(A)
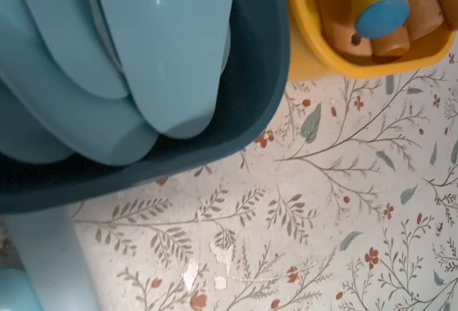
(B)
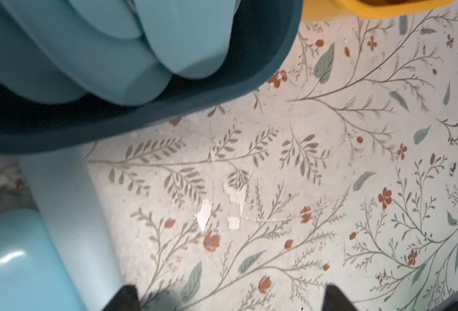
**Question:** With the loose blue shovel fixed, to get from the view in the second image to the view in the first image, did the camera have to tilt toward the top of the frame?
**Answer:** yes

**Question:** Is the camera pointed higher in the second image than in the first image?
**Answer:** no

